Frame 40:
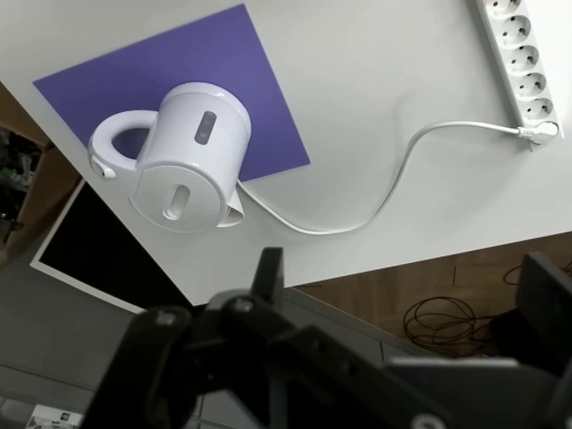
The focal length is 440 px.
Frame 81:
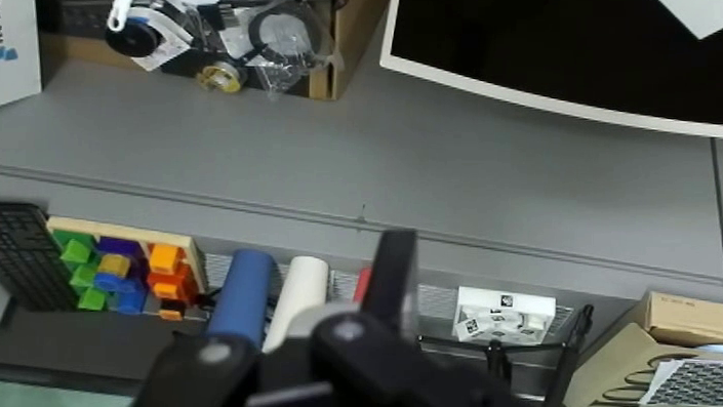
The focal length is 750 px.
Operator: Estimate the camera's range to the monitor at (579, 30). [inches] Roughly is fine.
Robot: roughly 49 inches
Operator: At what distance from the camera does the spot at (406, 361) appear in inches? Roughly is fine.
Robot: roughly 4 inches
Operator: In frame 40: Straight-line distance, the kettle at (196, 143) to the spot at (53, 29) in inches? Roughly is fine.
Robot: roughly 10 inches
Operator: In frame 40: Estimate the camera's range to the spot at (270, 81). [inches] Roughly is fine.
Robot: roughly 25 inches
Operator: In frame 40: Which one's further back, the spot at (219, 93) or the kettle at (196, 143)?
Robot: the spot at (219, 93)
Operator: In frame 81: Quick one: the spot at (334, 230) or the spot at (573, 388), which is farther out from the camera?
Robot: the spot at (573, 388)
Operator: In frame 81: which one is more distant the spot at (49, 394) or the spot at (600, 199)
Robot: the spot at (49, 394)
